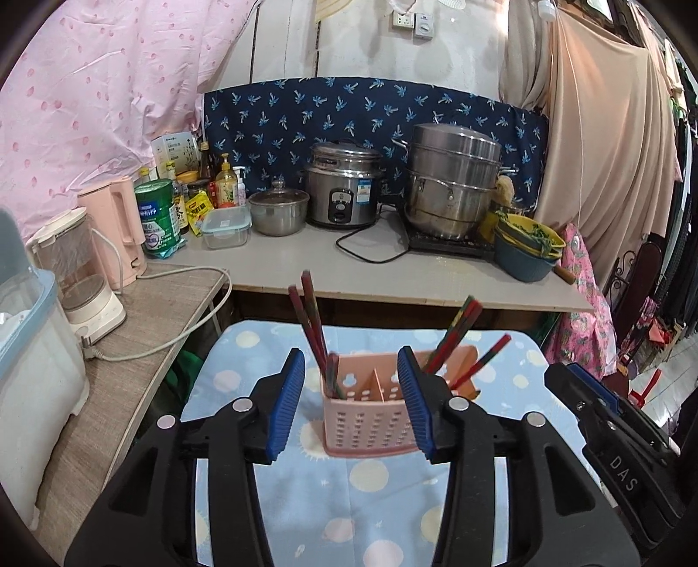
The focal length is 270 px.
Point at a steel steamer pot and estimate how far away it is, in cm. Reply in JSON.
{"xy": [454, 166], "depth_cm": 61.3}
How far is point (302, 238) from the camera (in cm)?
77.5
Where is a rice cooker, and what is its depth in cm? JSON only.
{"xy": [343, 172], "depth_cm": 72.6}
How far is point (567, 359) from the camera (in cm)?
69.0
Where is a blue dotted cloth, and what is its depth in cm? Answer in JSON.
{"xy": [338, 512], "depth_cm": 23.4}
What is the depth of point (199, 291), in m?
0.480
